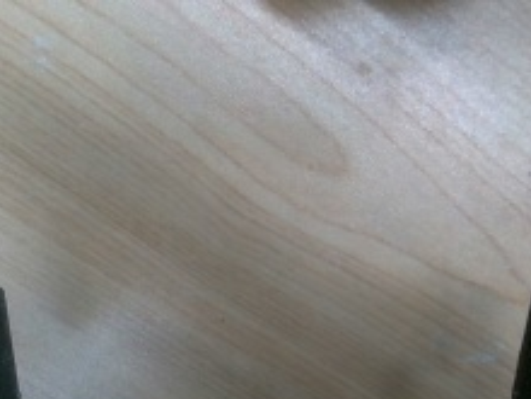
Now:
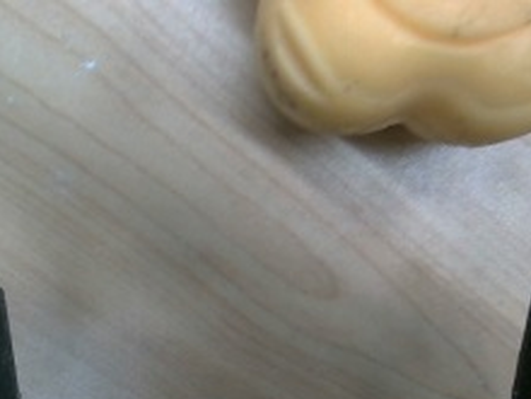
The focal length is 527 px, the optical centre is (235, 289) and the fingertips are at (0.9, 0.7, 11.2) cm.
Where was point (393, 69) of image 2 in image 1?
out of view
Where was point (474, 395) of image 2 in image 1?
[500, 282]
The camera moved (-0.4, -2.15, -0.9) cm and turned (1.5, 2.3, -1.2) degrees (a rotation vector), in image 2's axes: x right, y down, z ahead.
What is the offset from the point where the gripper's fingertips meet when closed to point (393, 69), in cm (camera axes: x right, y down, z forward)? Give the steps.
In image 1: out of view, so can't triangulate
Estimated depth ≈ 7.2 cm
Right of the camera = (x - centre x) · depth / focal length = (393 - 235) · 7.2 / 527 = 2.2 cm
Down from the camera = (y - centre y) · depth / focal length = (69 - 289) · 7.2 / 527 = -3.0 cm
Offset = (right, down, depth) - fingertips = (2.2, -3.0, 7.2) - (0.9, 0.7, 11.2) = (1.3, -3.7, -4.0) cm
Between the fingers? no
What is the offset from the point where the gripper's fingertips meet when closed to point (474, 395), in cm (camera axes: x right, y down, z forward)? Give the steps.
In image 1: (500, 282)
Lens distortion: small
Without the rotation = (500, 282) rotated by (-1.5, -2.3, 1.2) degrees = (474, 301)
Disparity in y = 301 - 395 = -94 px
Pixels from centre = 301 - 289 = 12 px
Depth = (focal length · move down - pixels from centre · move ahead) / disparity = (527 · (-2.15) - 12 · (-0.9)) / (-94) = (-1133.05 - (-10.8)) / (-94) = -1122.25 / (-94) = 11.9 cm
Right of the camera = (x - centre x) · depth / focal length = (474 - 235) · 11.9 / 527 = 5.4 cm
Down from the camera = (y - centre y) · depth / focal length = (395 - 289) · 11.9 / 527 = 2.4 cm
Offset = (right, down, depth) - fingertips = (5.4, 2.4, 11.9) - (0.9, 0.7, 11.2) = (4.5, 1.7, 0.7) cm
Between the fingers? no
